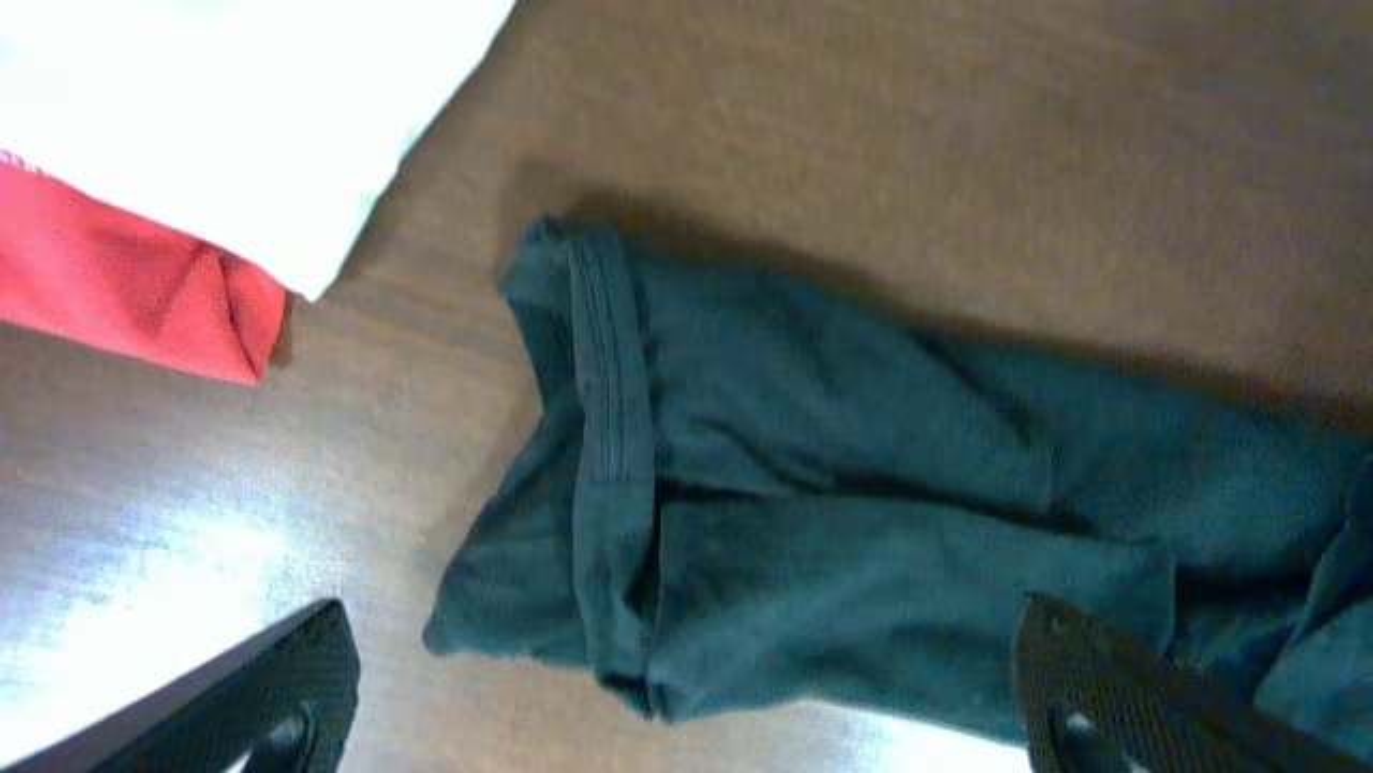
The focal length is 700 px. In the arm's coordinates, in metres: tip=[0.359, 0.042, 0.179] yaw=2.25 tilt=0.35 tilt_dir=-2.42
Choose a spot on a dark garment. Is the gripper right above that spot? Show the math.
Dark garment: at (803, 490)
Where the gripper would land: (692, 429)
Gap right in the image ≈ 0.044 m
Gap up in the image ≈ -0.025 m
Image right, in the arm's axes = (cos(yaw), sin(yaw)) = (cos(2.25), sin(2.25)) = (-0.628, 0.778)
Image up, in the arm's axes = (-sin(yaw), cos(yaw)) = (-0.778, -0.628)
Move = gap right * image right + gap up * image up = 0.044 * (-0.628, 0.778) + (-0.025) * (-0.778, -0.628) = (-0.008, 0.050) m
Goal = tip + move = (0.359, 0.042) + (-0.008, 0.050) = (0.351, 0.092) m
Distance to move = sqrt((-0.008)^2 + 0.050^2) = 0.051 m
Lined up (within 0.02 m)? 0.051 >= 0.02, so no
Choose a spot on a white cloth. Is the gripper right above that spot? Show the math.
White cloth: at (230, 114)
Where the gripper would land: (692, 429)
Gap right in the image ≈ -0.145 m
Gap up in the image ≈ 0.103 m
Image right, in the arm's axes = (cos(yaw), sin(yaw)) = (cos(2.25), sin(2.25)) = (-0.628, 0.778)
Image up, in the arm's axes = (-sin(yaw), cos(yaw)) = (-0.778, -0.628)
Move = gap right * image right + gap up * image up = -0.145 * (-0.628, 0.778) + 0.103 * (-0.778, -0.628) = (0.011, -0.177) m
Goal = tip + move = (0.359, 0.042) + (0.011, -0.177) = (0.370, -0.135) m
Distance to move = sqrt(0.011^2 + (-0.177)^2) = 0.177 m
Lined up (within 0.02 m)? 0.177 >= 0.02, so no
